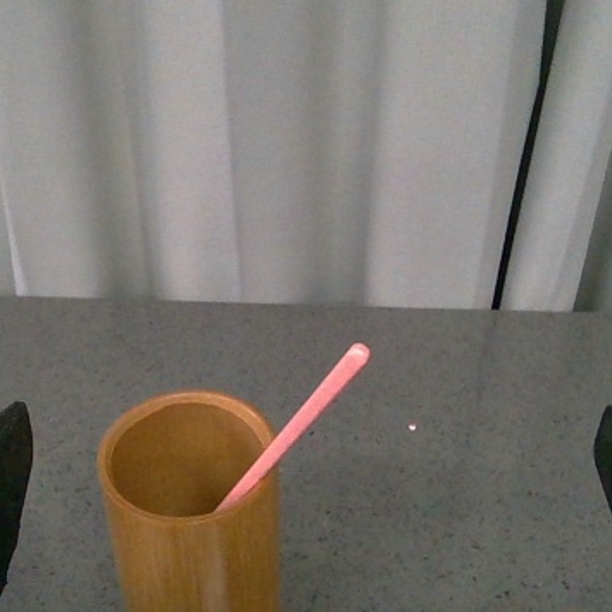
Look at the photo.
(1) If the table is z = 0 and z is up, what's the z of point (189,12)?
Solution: 27 centimeters.
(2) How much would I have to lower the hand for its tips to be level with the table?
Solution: 28 centimeters.
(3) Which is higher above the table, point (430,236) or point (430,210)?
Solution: Point (430,210).
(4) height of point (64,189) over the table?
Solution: 12 centimeters.
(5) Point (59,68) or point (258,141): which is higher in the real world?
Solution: Point (59,68).
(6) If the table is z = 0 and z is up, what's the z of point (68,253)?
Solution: 5 centimeters.
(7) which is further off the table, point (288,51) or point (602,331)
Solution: Point (288,51).
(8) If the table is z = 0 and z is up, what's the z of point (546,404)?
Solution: 0 centimeters.
